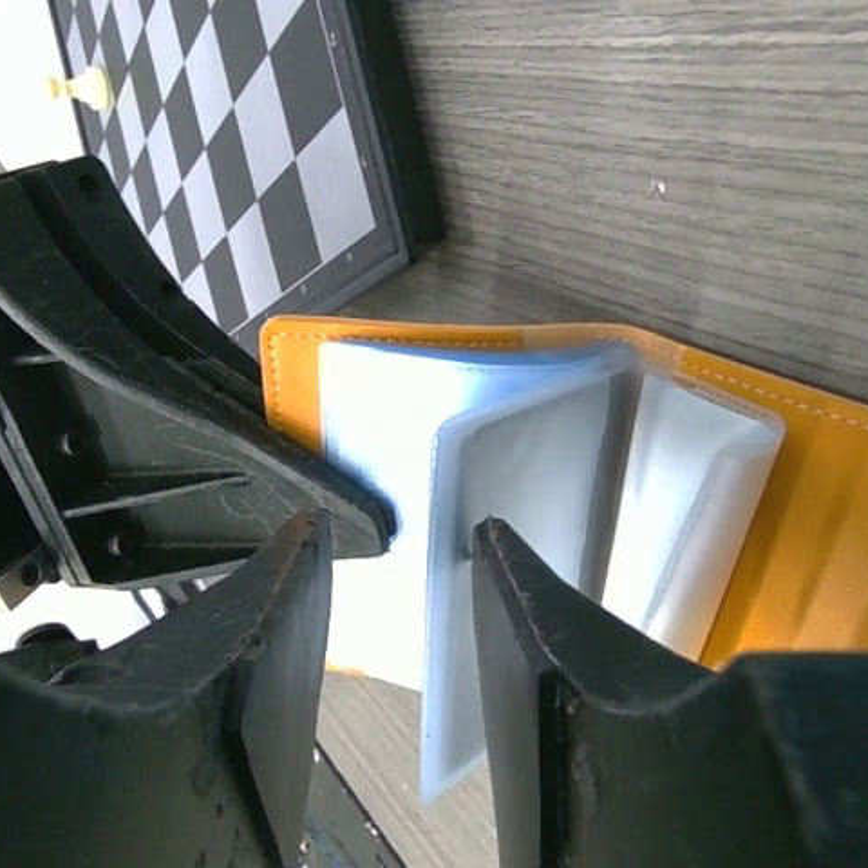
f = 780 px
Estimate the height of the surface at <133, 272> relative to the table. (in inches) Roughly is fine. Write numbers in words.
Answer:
three inches
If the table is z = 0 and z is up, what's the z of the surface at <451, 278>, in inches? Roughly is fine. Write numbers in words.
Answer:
zero inches
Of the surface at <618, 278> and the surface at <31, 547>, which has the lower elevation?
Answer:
the surface at <618, 278>
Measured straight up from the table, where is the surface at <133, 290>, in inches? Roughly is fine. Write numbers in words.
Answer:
three inches
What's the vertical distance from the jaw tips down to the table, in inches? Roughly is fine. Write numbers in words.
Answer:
three inches
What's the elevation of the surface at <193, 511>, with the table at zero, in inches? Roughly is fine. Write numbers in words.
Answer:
three inches
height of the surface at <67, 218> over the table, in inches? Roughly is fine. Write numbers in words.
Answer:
four inches
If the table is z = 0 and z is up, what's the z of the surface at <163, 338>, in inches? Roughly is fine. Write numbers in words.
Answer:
three inches
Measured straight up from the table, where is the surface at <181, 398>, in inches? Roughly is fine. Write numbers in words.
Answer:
three inches
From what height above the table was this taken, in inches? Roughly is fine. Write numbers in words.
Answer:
five inches
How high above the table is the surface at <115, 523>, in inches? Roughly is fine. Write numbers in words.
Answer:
four inches
